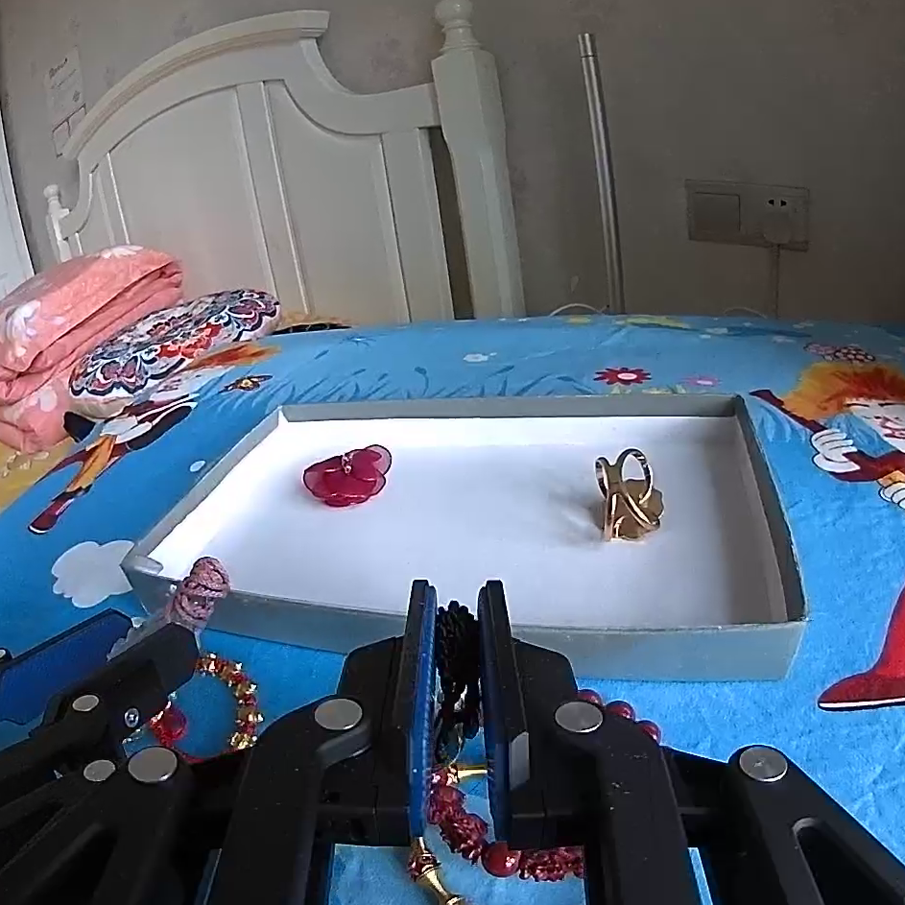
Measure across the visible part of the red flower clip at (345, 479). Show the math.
Real span ~ 4.6 cm
Edges: (310, 492), (390, 465)
Span in pixels = sqrt((390 - 310)**2 + (492 - 465)**2) = 84 px
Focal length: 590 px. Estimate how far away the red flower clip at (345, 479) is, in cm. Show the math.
Depth = focal length * real span / span in pixels = 590 * 4.6 / 84 = 32.3 cm
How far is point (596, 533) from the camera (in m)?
0.273
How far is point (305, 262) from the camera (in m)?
1.070
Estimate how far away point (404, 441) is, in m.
0.365
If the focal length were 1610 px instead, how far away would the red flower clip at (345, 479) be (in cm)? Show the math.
Depth = focal length * real span / span in pixels = 1610 * 4.6 / 84 = 88.2 cm
